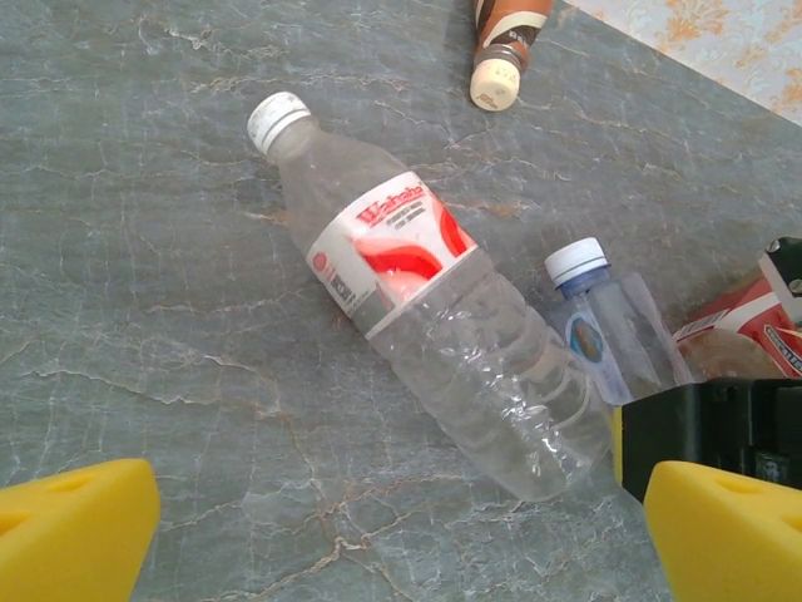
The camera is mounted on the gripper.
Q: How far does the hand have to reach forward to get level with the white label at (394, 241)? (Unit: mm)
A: Looks like 131 mm.
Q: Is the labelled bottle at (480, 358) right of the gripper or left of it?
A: Right!
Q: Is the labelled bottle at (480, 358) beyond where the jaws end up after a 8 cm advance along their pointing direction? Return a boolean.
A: true
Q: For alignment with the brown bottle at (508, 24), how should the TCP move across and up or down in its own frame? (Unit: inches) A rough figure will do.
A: Move the gripper 3 in right and 4 in up.
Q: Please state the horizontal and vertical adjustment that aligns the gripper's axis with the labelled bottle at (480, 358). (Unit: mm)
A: Go 34 mm right and 42 mm down.
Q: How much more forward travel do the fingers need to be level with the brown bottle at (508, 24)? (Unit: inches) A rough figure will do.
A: About 12 in along the axis.
